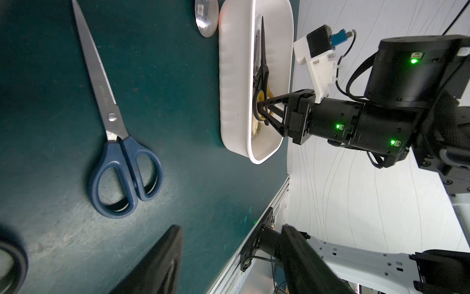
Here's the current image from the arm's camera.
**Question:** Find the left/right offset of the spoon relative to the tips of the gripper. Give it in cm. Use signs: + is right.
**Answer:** -3.0

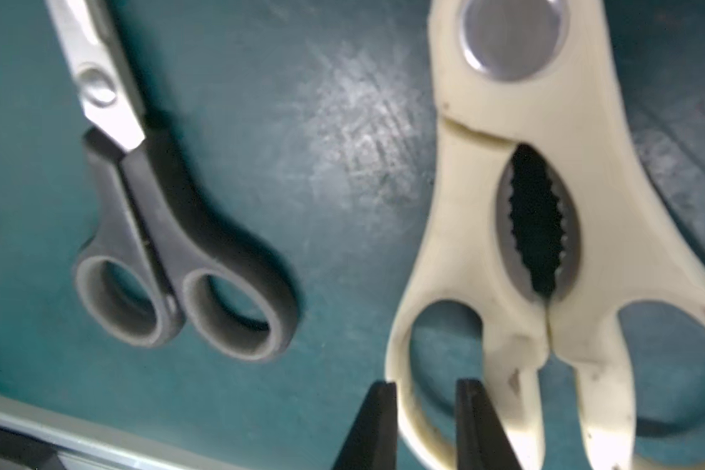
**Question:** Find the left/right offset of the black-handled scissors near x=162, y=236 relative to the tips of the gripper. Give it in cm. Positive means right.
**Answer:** -6.5

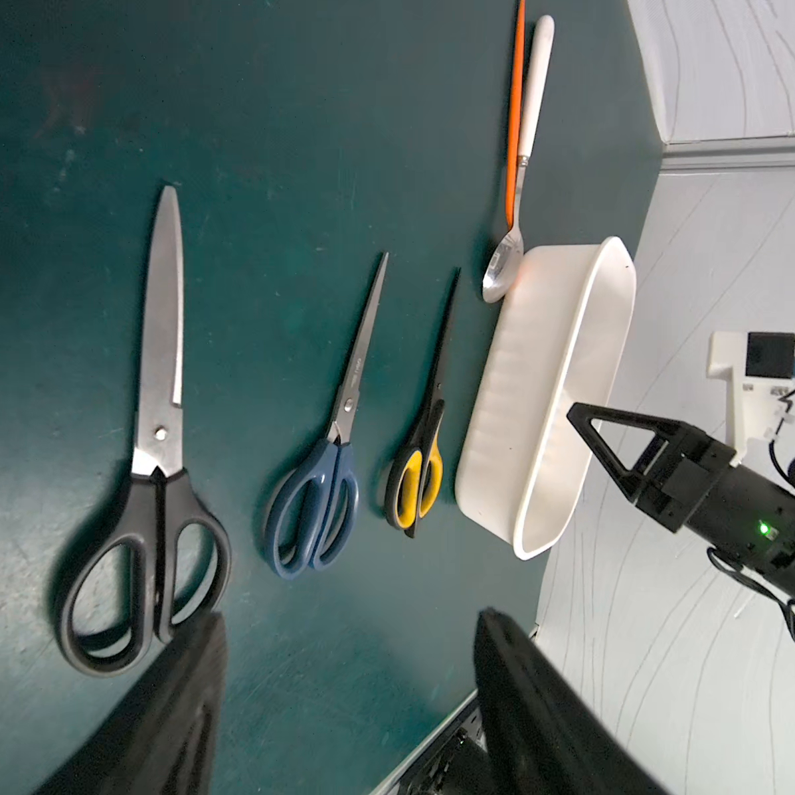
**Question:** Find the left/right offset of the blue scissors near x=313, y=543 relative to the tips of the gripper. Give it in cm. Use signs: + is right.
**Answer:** -2.1

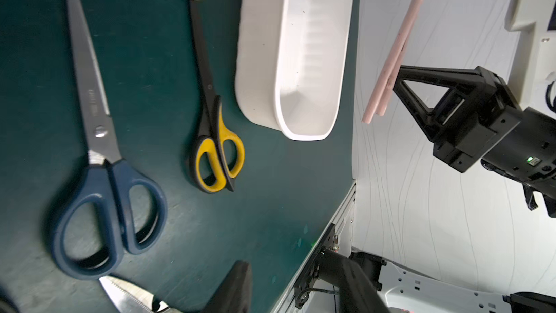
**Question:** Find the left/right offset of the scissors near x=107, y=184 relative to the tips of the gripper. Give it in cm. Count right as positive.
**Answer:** -12.1

